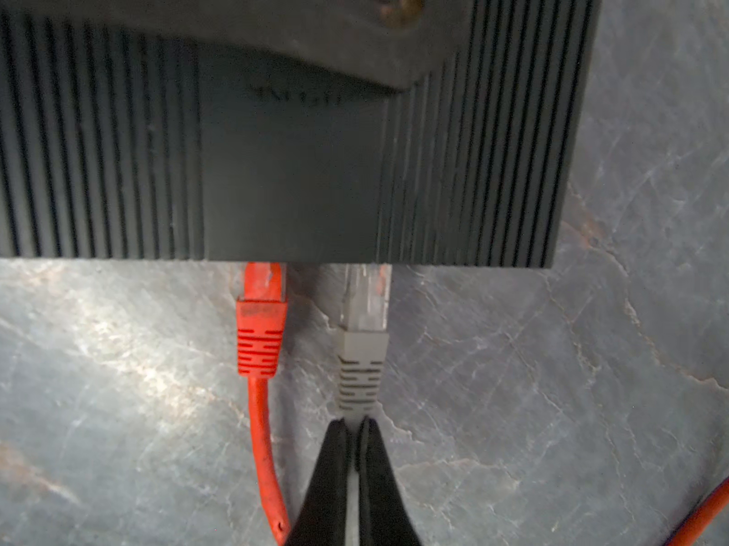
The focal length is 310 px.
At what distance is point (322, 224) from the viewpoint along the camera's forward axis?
6.7 centimetres

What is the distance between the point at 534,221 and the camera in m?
0.080

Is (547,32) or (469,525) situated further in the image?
(469,525)

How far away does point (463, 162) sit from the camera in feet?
0.232

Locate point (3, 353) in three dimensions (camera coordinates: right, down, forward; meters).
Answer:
(-0.104, 0.022, 0.084)

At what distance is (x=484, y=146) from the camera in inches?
2.79

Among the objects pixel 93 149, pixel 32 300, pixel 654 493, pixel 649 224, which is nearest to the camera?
pixel 93 149

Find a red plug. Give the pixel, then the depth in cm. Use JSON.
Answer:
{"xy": [261, 321], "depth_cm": 8.5}

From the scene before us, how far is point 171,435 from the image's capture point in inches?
3.99

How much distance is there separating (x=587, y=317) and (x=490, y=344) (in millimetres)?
43

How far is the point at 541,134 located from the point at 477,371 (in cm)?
8.3

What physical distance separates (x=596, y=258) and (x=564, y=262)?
0.014m

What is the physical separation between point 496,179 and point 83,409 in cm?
13.5

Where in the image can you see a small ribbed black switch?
[285, 165]

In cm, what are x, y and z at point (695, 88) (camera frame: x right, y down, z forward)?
(12.1, -6.3, 11.6)

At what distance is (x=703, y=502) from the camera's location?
178 mm

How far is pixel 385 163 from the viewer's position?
2.62 inches

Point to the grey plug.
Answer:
[364,303]

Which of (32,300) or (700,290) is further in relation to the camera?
(700,290)

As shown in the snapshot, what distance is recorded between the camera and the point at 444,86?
6.5 centimetres
